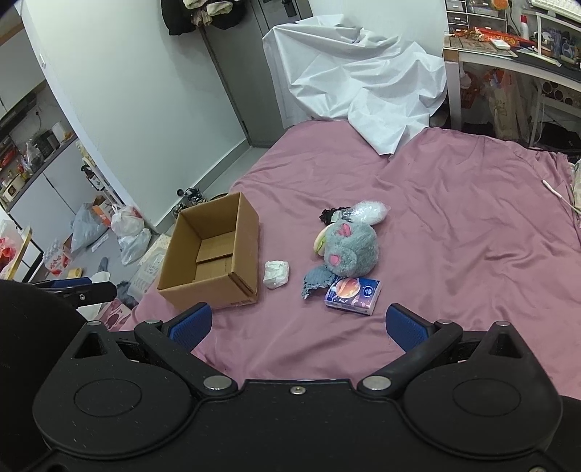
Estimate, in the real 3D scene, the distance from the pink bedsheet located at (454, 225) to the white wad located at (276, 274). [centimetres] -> 32.3 cm.
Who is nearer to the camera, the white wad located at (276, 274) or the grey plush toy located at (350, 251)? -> The grey plush toy.
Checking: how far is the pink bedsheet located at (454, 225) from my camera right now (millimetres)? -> 417 mm.
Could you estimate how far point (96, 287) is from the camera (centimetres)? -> 19.4 cm.
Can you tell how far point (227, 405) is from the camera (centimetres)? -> 4.9 cm.
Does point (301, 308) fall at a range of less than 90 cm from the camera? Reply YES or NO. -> YES.
